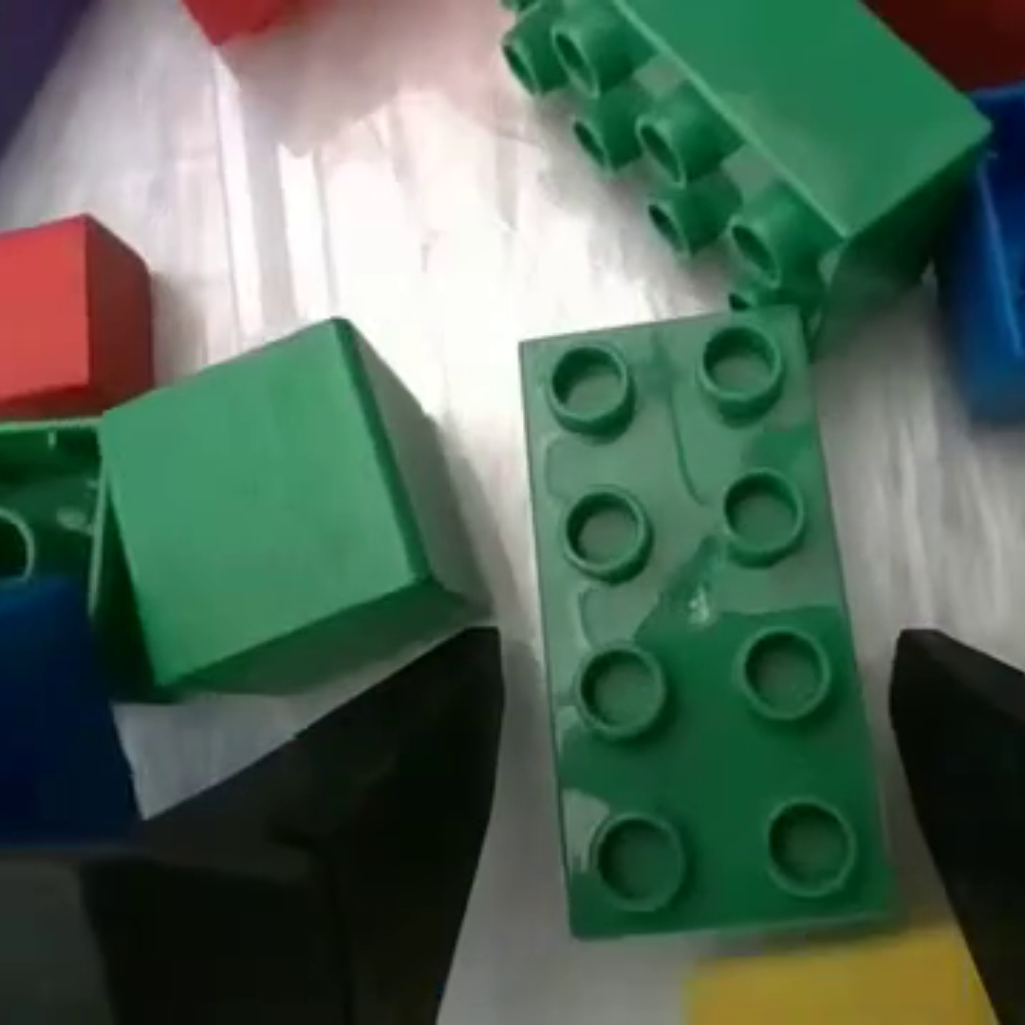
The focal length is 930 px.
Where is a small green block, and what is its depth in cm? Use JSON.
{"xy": [716, 787], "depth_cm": 9.2}
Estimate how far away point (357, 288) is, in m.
0.13
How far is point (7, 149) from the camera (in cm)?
14.0
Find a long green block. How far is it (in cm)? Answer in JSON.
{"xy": [804, 138], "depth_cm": 9.1}
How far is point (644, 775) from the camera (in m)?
0.09
